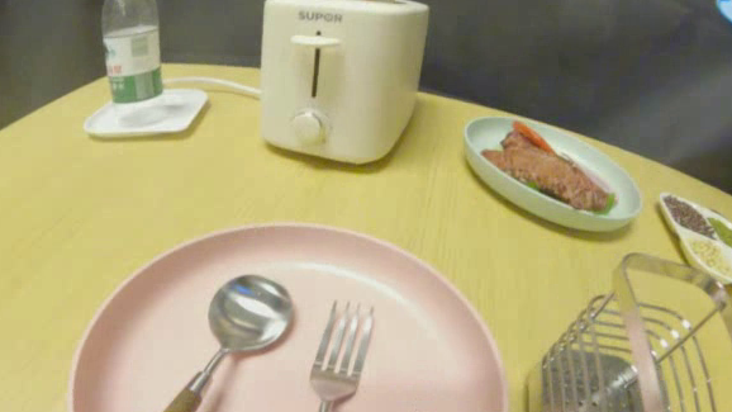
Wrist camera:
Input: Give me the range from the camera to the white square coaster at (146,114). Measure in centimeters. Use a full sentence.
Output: The distance from the camera to the white square coaster at (146,114) is 42.6 centimetres.
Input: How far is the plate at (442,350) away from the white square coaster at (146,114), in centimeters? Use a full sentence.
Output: The distance from the plate at (442,350) to the white square coaster at (146,114) is 42.6 centimetres.
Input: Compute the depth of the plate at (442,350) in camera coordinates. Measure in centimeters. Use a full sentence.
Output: The plate at (442,350) appears at a camera distance of 21.0 centimetres.
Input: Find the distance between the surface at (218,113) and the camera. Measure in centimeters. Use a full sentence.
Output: The distance from the camera to the surface at (218,113) comes out to 47.6 centimetres.
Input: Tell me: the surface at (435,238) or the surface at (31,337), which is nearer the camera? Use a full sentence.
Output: Weighing the surface at (435,238) against the surface at (31,337) for camera distance, the nearer is the surface at (31,337).
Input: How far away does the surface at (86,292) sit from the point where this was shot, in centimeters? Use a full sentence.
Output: The photo places the surface at (86,292) at a depth of 22.0 centimetres.
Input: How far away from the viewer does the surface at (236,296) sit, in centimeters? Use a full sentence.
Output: Measured from the camera, the surface at (236,296) is 21.6 centimetres away.
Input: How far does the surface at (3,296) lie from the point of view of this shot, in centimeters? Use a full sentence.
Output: The distance from the camera to the surface at (3,296) comes out to 20.1 centimetres.
